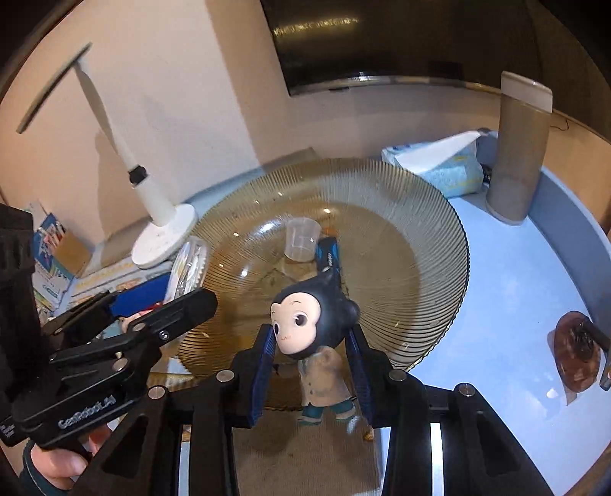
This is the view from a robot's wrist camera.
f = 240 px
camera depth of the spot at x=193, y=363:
152 mm
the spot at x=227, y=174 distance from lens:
414 mm
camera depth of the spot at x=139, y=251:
364 mm
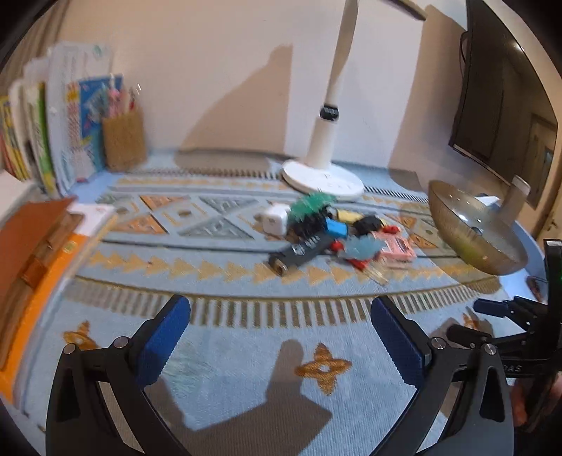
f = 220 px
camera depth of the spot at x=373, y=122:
418 mm
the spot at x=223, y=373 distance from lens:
122 mm
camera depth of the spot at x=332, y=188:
346 mm
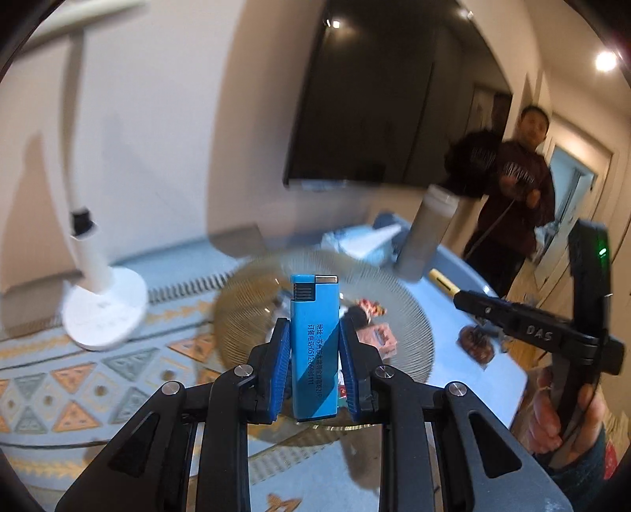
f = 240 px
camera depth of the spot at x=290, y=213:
499 mm
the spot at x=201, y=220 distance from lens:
395 mm
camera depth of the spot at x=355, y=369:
82 mm
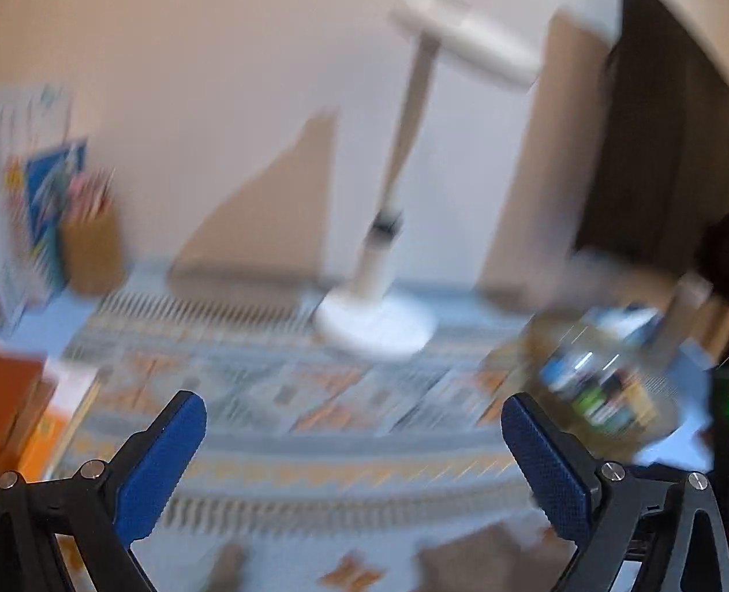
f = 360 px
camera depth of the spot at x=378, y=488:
270 mm
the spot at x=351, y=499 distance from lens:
256 mm
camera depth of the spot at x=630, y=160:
416 mm
